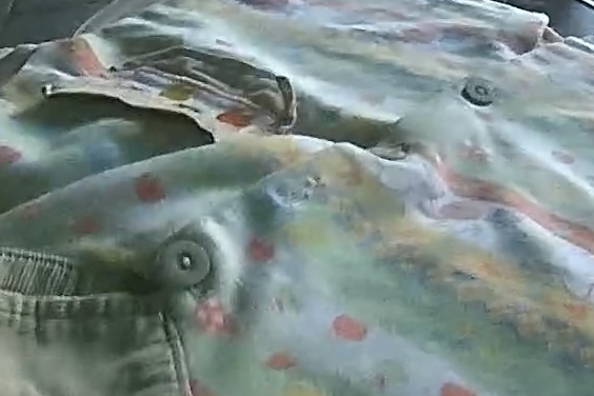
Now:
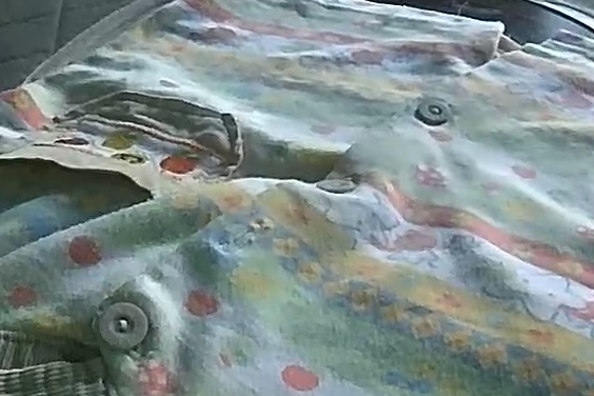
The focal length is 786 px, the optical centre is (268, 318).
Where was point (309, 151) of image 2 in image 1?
[360, 118]
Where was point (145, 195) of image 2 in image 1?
[208, 138]
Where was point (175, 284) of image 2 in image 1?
[235, 229]
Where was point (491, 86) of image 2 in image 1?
[534, 74]
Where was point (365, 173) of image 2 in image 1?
[414, 143]
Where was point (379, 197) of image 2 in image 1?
[428, 167]
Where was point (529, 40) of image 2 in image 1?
[570, 33]
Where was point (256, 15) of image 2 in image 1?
out of view
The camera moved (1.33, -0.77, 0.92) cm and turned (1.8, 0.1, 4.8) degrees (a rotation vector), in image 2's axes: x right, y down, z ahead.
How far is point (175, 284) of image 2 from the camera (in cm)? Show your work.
Match in image 1: (235, 229)
Lens distortion: small
Corrected for the turn = (235, 229) rotated by (-1.8, -0.1, -4.8) degrees = (227, 257)
Shift in x = 227 - 175 = 52 px
Pixels from centre = 227 - 268 = -41 px
Depth = (focal length × move right - pixels from centre × move ahead) / shift = (786 × 1.33 - (-41) × 0.92) / 52 = (1045.38 - (-37.72)) / 52 = 1083.1 / 52 = 20.8 cm
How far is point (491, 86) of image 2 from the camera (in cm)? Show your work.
Match in image 1: (534, 74)
Lens distortion: too large to triangulate
Depth ≈ 31.0 cm
